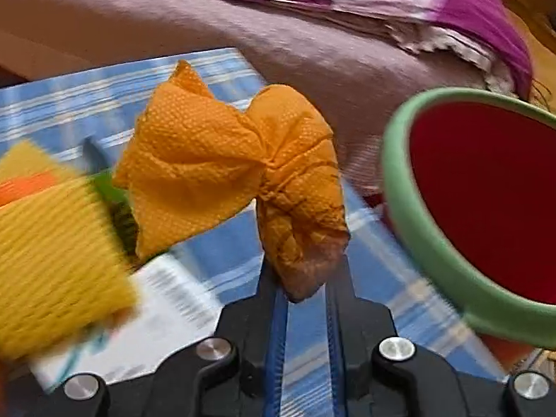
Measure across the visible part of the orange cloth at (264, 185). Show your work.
Real span ≈ 5.4 cm
Endpoints: (125, 151), (343, 205)
Apparent span = √((343 − 125)² + (205 − 151)²) = 225 px
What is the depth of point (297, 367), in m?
0.21
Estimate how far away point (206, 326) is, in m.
0.18
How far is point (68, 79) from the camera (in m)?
0.37
